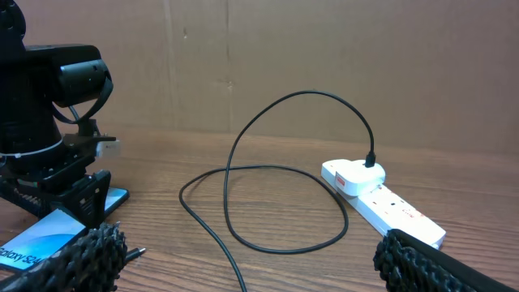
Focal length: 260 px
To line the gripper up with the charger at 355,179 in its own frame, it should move 13.8 centimetres right and 12.9 centimetres down.
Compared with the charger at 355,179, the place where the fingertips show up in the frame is lower.
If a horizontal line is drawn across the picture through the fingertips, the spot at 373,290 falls below it.
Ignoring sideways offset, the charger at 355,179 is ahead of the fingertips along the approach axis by 24.9 centimetres.
